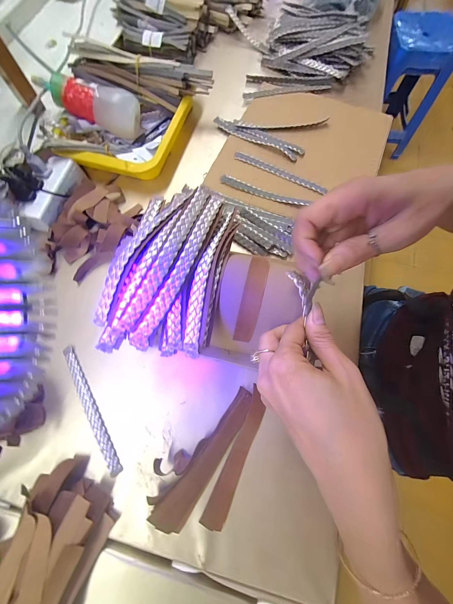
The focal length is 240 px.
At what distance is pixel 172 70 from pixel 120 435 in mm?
555

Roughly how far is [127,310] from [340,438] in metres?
0.183

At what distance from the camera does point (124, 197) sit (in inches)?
15.90

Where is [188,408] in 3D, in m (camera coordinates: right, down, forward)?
(-0.048, 0.136, 0.303)

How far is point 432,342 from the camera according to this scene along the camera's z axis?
31.6 centimetres

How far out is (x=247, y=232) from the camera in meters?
0.361

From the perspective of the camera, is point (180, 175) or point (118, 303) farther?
point (180, 175)

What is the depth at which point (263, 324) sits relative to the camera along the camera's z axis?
23.9 cm

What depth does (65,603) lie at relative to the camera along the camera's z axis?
0.770ft

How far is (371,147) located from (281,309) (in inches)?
15.71

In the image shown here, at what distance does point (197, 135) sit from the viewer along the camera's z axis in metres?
0.453

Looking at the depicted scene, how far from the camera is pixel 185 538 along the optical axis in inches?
10.26

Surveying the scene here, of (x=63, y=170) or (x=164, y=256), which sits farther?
(x=63, y=170)

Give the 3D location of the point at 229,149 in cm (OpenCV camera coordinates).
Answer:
(0.6, -27.2, 42.2)

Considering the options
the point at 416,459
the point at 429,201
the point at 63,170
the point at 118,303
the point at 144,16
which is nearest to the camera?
the point at 429,201

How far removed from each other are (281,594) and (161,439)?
0.652 ft

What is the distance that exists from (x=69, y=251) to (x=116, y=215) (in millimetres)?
93

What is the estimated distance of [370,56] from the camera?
1.586ft

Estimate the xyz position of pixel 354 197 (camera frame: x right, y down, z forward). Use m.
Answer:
(0.090, -0.073, 0.166)

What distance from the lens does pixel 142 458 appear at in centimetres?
28.5

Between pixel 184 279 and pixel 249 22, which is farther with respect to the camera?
pixel 249 22

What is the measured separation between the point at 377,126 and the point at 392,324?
358mm

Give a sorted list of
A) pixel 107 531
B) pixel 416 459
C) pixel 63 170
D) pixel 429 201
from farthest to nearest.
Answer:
pixel 63 170, pixel 416 459, pixel 107 531, pixel 429 201
